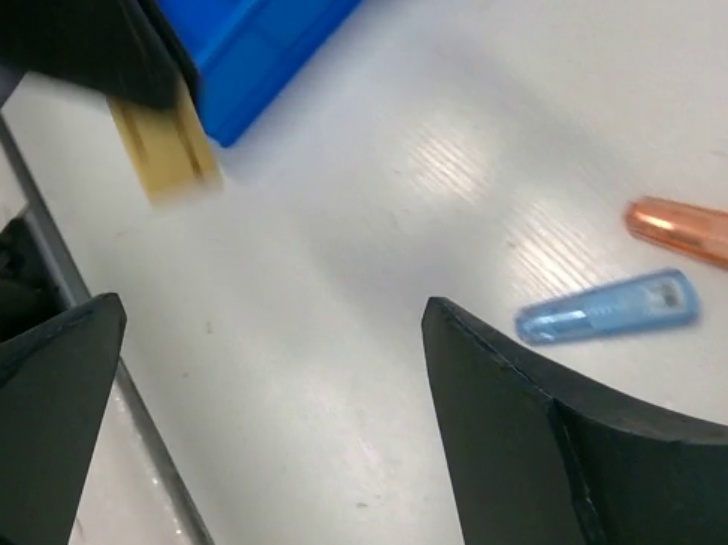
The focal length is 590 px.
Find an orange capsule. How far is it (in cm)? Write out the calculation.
Location: (719, 238)
Edges: (688, 254), (701, 208)
Span in pixels = √((701 - 688)² + (254 - 208)²) = 48 px
True span ≈ 2.3 cm
Distance = focal length · true span / span in pixels = 590 · 2.3 / 48 = 28.3 cm
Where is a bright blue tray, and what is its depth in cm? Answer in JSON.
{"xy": [251, 23], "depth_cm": 38.4}
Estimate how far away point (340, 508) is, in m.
0.358
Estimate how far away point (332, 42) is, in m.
0.435
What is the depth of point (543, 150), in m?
0.341
